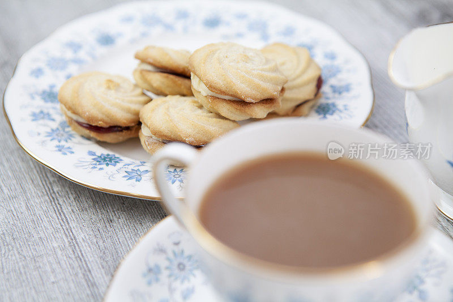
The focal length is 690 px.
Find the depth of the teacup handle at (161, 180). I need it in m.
0.289 m
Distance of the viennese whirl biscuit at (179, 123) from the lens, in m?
0.409 m
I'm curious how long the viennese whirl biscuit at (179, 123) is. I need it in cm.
5.8 cm
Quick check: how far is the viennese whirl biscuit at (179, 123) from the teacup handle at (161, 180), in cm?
12.3 cm
